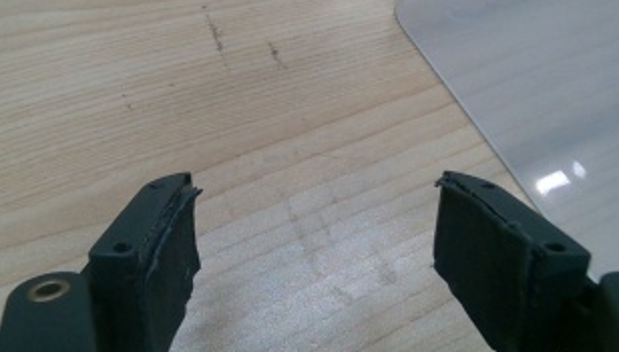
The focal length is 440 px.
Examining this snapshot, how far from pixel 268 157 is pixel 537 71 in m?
0.119

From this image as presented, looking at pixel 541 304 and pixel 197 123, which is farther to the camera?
pixel 197 123

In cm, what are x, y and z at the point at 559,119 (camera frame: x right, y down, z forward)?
(9.6, -2.2, 17.7)

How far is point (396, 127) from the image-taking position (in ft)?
0.558

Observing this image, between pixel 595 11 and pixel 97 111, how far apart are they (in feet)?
0.730

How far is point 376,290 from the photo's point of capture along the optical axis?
0.139 m

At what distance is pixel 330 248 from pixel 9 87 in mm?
142

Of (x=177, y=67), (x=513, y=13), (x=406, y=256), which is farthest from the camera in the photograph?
(x=513, y=13)

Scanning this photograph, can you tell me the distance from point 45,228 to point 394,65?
14.7 centimetres

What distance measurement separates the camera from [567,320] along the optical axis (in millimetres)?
73

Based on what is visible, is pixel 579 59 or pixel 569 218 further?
pixel 579 59

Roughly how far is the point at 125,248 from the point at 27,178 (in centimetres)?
10.6

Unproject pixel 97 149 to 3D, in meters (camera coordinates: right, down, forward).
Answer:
(-0.078, -0.010, 0.155)

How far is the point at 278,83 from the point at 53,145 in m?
0.089

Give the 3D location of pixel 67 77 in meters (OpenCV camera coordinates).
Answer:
(-0.099, -0.040, 0.170)

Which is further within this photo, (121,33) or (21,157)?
(121,33)

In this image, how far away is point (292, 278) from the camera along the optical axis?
13.8 cm

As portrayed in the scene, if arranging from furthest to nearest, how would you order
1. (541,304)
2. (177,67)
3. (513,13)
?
(513,13)
(177,67)
(541,304)

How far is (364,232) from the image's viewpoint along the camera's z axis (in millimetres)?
148

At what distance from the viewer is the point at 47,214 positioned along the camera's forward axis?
5.56 inches

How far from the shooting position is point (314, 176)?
15.7 cm

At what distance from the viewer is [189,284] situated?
0.093 m

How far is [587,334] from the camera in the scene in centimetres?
6.8
